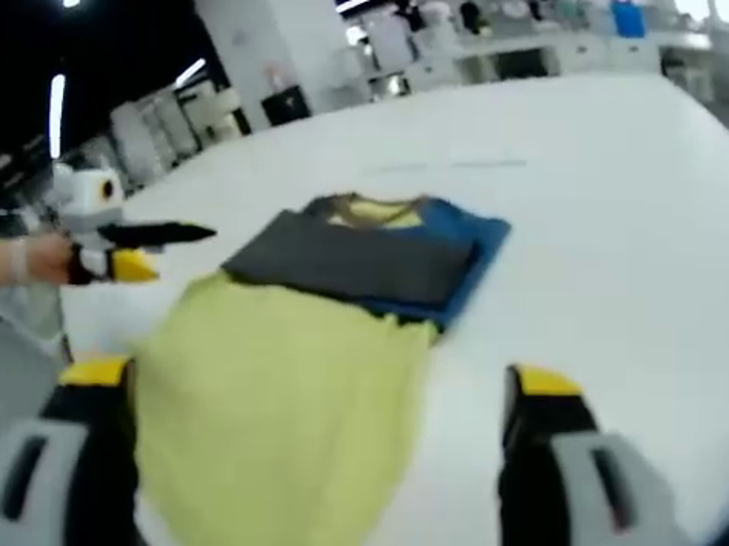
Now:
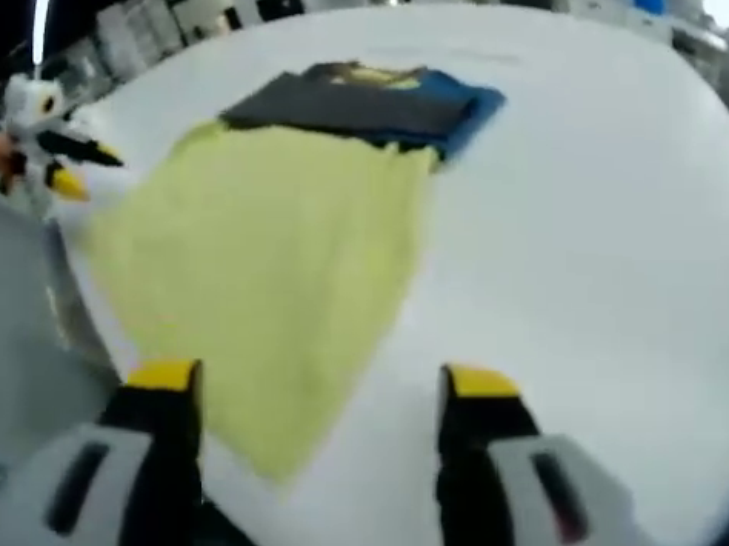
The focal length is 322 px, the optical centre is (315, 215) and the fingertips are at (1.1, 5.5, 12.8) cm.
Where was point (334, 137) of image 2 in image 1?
[333, 303]
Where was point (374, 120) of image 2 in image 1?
[371, 286]
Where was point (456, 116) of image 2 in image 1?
[455, 274]
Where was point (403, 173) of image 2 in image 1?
[402, 353]
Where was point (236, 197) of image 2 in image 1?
[239, 377]
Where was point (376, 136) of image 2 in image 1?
[374, 303]
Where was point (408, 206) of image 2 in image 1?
[405, 396]
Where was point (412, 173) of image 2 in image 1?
[411, 352]
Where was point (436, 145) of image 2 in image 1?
[434, 318]
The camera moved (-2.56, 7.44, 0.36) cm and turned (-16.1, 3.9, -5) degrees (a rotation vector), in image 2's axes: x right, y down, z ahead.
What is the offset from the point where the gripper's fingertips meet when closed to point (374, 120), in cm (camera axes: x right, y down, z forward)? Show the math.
In image 1: (371, 286)
Lens distortion: too large to triangulate
Depth ≈ 29.2 cm
Right of the camera ≈ 5.6 cm
Down from the camera ≈ -9.0 cm
Offset = (right, down, depth) - fingertips = (5.6, -9.0, 29.2) - (1.1, 5.5, 12.8) = (4.5, -14.5, 16.4) cm
Between the fingers? no
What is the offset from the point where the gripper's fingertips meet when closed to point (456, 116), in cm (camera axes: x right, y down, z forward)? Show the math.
In image 1: (455, 274)
Lens distortion: too large to triangulate
Depth ≈ 25.9 cm
Right of the camera ≈ 12.5 cm
Down from the camera ≈ -8.9 cm
Offset = (right, down, depth) - fingertips = (12.5, -8.9, 25.9) - (1.1, 5.5, 12.8) = (11.4, -14.4, 13.1) cm
Between the fingers? no
